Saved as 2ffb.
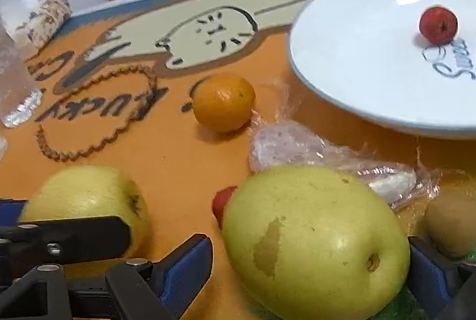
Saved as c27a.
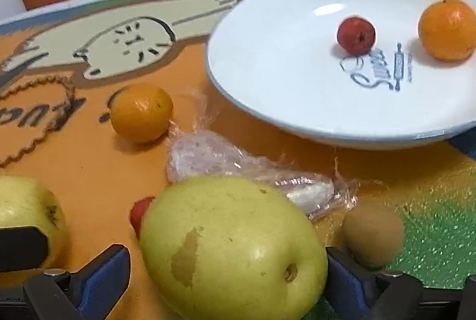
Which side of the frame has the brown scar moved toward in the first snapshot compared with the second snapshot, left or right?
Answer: right
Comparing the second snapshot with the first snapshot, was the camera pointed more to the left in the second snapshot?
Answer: no
